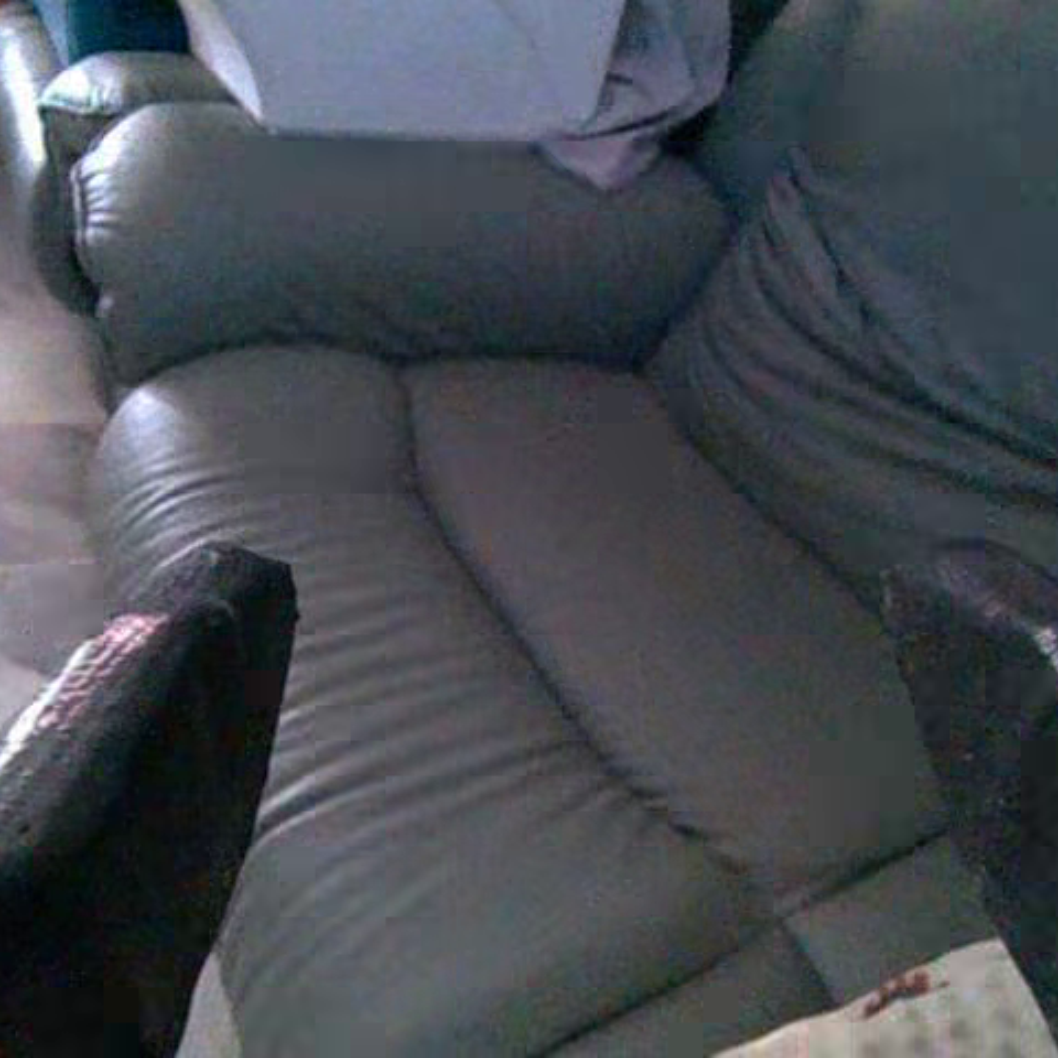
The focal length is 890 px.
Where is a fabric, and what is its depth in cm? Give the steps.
Location: (402, 252)
Endpoints: (77, 246), (725, 223)
Size in pixels = sqrt((725 - 77)^2 + (246 - 223)^2) = 648 px
Physical size: about 58.3 cm
Depth = focal length * physical size / size in pixels = 890 * 58.3 / 648 = 80.1 cm
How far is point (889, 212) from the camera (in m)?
0.68
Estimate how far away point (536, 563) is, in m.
0.63
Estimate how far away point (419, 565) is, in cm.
59.9
